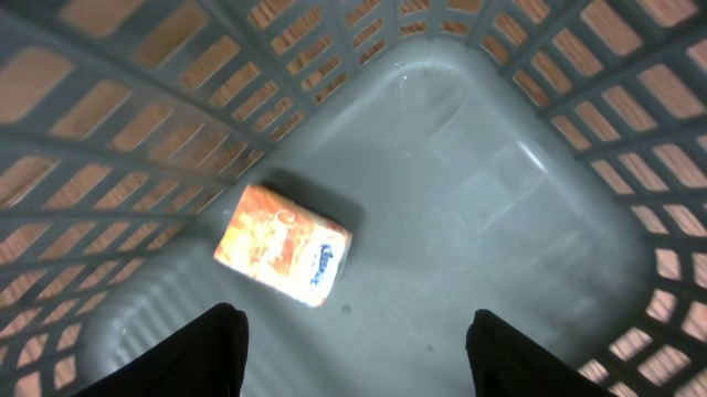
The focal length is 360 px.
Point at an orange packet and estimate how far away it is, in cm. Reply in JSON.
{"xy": [283, 246], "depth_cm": 22.6}
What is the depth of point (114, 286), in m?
0.243
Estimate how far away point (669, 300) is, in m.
0.201
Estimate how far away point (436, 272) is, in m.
0.246
